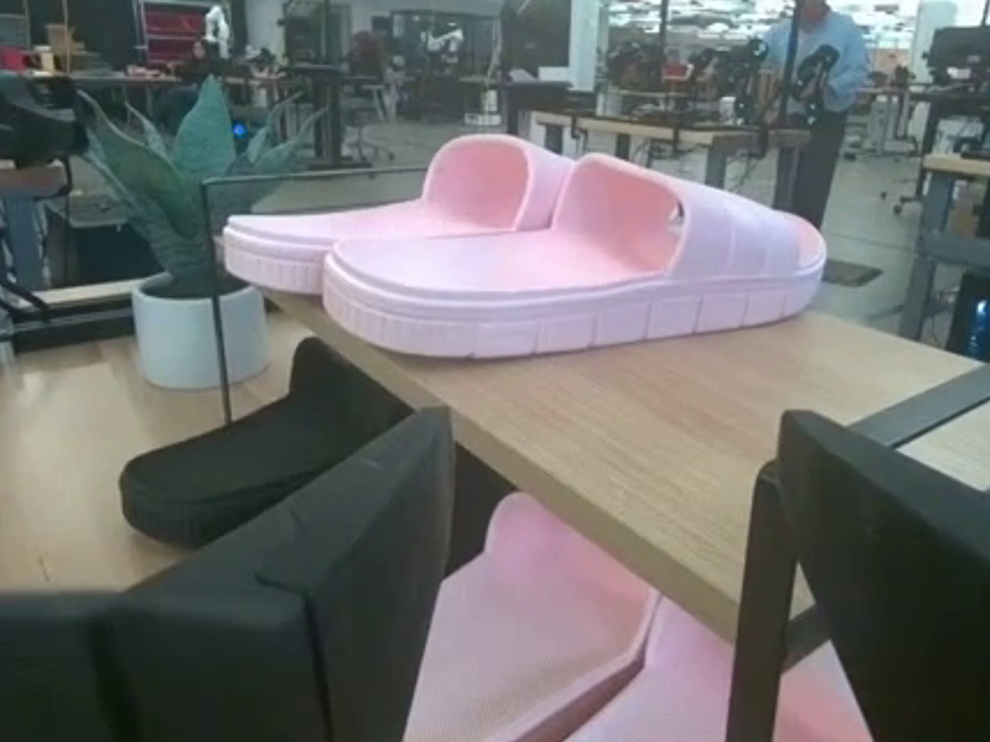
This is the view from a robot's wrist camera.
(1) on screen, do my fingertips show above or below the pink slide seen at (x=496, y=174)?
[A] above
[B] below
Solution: [B] below
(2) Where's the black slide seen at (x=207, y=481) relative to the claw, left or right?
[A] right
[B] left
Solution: [B] left
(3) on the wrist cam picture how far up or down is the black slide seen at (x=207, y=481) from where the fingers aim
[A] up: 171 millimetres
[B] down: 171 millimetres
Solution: [B] down: 171 millimetres
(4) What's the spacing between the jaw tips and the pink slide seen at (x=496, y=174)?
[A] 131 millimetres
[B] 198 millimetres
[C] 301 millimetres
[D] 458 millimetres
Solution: [C] 301 millimetres
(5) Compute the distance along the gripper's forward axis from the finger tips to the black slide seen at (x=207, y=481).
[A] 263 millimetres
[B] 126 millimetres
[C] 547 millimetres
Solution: [A] 263 millimetres
